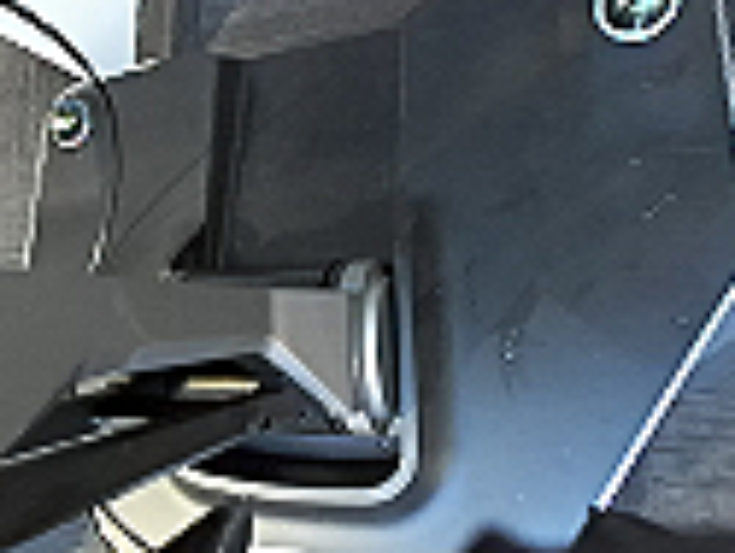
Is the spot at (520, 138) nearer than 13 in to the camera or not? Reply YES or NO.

NO.

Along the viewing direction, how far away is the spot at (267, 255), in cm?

Approx. 48.8 cm.

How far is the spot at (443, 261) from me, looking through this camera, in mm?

Approx. 417 mm.

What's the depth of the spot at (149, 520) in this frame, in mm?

Approx. 445 mm.

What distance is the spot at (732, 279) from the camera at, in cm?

Approx. 36.2 cm.

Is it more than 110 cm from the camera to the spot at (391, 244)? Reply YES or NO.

NO.

